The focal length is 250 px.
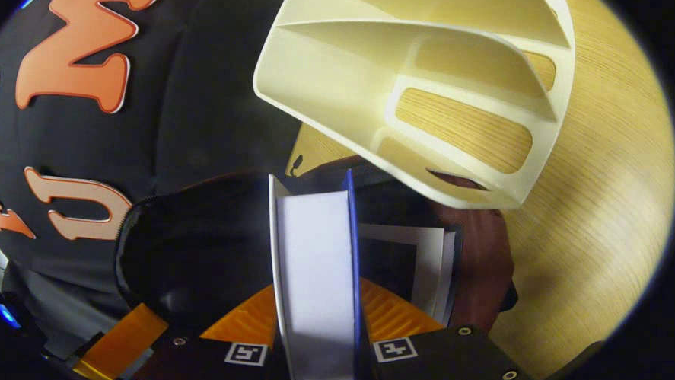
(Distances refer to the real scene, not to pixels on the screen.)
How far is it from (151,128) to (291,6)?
0.369 meters

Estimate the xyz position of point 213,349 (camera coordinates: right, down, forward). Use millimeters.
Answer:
(-42, 67, 62)

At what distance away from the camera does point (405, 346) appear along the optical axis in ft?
0.227

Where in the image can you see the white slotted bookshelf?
[423, 50]

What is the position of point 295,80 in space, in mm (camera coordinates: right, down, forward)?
(-40, -126, 221)

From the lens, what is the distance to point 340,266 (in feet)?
0.353

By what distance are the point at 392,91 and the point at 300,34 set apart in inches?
5.61

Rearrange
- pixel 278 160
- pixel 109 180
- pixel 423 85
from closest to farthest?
pixel 423 85 → pixel 109 180 → pixel 278 160

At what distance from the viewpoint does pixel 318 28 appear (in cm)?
17.9

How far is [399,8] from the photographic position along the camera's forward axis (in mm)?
211

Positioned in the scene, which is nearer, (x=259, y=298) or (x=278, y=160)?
(x=259, y=298)

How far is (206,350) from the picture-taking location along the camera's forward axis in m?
0.060

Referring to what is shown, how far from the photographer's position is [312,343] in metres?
0.096

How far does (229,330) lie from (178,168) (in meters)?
0.456

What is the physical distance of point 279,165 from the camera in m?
0.574

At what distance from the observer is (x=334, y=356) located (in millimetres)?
94

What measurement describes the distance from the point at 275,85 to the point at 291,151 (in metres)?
0.367

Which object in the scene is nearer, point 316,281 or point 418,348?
point 418,348
